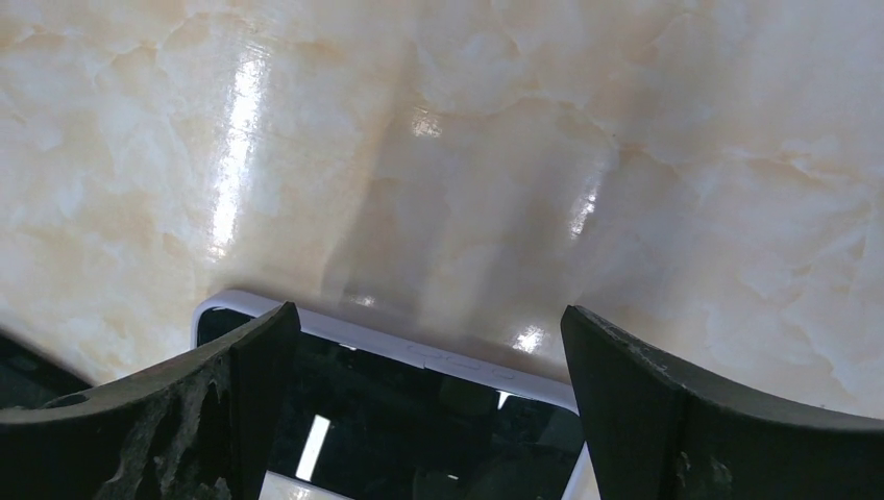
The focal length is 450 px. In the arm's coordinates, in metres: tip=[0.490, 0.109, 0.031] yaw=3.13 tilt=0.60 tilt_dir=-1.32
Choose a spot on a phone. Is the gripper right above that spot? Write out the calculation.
Phone: at (415, 422)
Going straight down, the gripper lands at: (435, 303)
Error right in the image: about -0.005 m
Error up in the image: about -0.046 m
Image right, in the arm's axes = (cos(yaw), sin(yaw)) = (cos(3.13), sin(3.13)) = (-1.000, 0.012)
Image up, in the arm's axes = (-sin(yaw), cos(yaw)) = (-0.012, -1.000)
Move = error right * image right + error up * image up = -0.005 * (-1.000, 0.012) + (-0.046) * (-0.012, -1.000) = (0.006, 0.046) m
New position = tip + move = (0.490, 0.109) + (0.006, 0.046) = (0.496, 0.155) m
Distance to move = sqrt(0.006^2 + 0.046^2) = 0.046 m
Lined up (within 0.02 m)? 0.046 >= 0.02, so no
